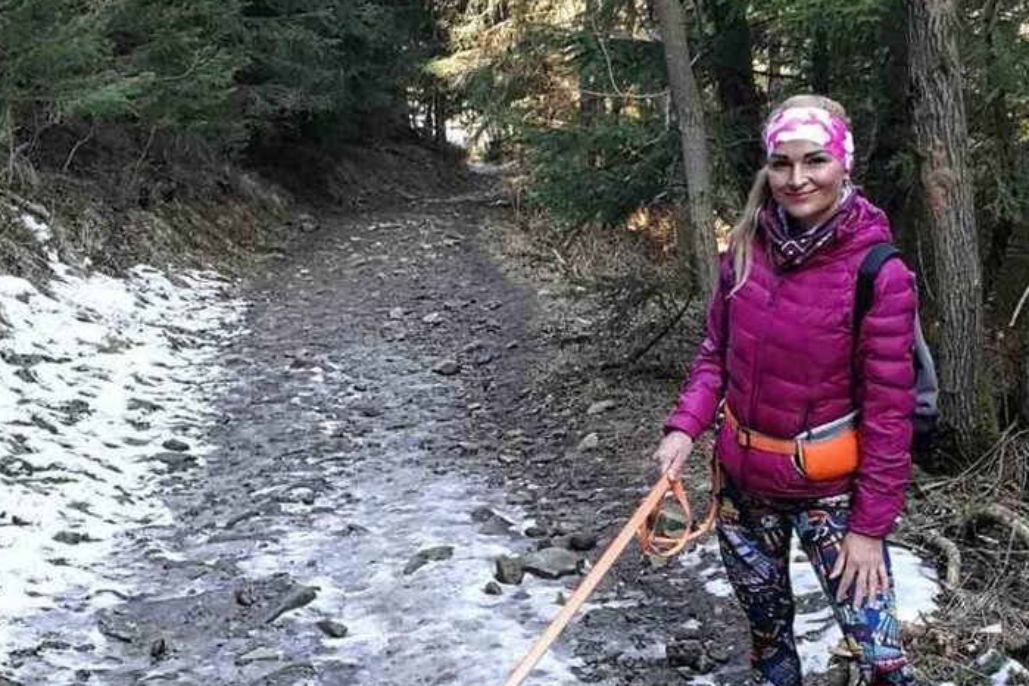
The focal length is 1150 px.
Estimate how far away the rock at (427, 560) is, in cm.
700.8
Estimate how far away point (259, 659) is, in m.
5.836
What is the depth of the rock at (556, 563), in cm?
689.5
